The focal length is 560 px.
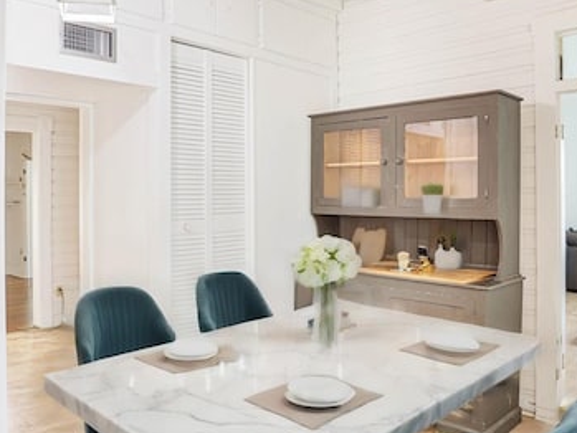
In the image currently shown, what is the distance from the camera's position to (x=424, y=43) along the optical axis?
401 cm

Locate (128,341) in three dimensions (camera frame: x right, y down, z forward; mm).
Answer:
(-681, 528, 2292)

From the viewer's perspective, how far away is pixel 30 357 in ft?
14.3

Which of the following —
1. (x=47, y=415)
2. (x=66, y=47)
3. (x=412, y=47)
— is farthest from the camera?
(x=412, y=47)

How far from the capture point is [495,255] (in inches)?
149

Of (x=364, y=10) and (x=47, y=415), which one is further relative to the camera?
(x=364, y=10)

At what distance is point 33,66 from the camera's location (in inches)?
103

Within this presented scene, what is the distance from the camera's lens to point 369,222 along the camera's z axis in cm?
431

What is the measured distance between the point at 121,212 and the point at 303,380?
2.19m

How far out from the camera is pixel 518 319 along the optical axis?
3.65 meters

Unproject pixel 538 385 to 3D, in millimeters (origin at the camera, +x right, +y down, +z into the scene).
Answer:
(1517, 1043, 3682)

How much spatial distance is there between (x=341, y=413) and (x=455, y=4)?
3.21 m

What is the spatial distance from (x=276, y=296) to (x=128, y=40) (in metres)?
2.02

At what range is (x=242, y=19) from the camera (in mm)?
3674

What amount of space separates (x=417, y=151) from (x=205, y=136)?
1.38 m

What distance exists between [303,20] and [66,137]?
2660 mm

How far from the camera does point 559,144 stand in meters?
3.58

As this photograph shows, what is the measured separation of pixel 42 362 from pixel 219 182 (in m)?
2.16

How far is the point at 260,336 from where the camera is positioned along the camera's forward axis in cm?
230

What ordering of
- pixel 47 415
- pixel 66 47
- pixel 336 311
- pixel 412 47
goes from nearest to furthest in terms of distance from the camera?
pixel 336 311 → pixel 66 47 → pixel 47 415 → pixel 412 47

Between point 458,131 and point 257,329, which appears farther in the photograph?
point 458,131

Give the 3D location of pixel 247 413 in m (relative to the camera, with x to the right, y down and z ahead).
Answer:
(-0.12, 0.53, 1.50)

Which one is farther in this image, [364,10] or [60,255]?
[60,255]
